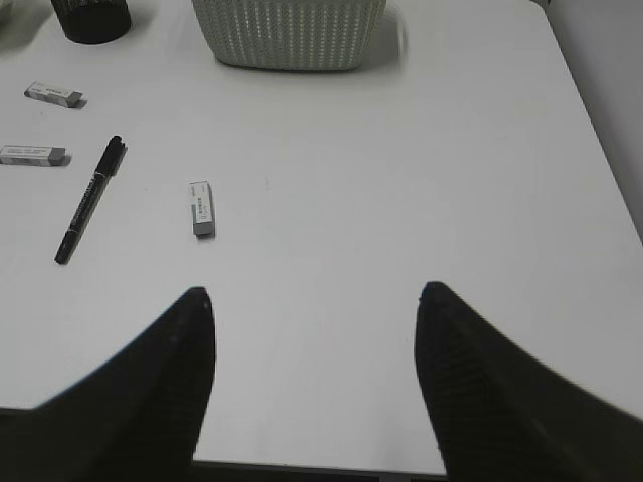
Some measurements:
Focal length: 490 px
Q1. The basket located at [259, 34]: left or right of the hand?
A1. My answer: left.

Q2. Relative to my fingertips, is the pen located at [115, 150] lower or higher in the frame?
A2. In the frame, the pen located at [115, 150] appears higher than the fingertips.

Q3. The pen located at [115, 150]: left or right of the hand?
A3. My answer: left.

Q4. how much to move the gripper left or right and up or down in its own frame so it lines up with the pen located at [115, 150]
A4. Shift 17.9 cm to the left and 5.4 cm down.

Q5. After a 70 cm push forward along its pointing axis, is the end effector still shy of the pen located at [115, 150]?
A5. no

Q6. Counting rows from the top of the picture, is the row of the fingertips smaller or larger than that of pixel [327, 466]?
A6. The row number is smaller for the fingertips.

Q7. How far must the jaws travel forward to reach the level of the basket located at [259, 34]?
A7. Close to 43.4 cm.

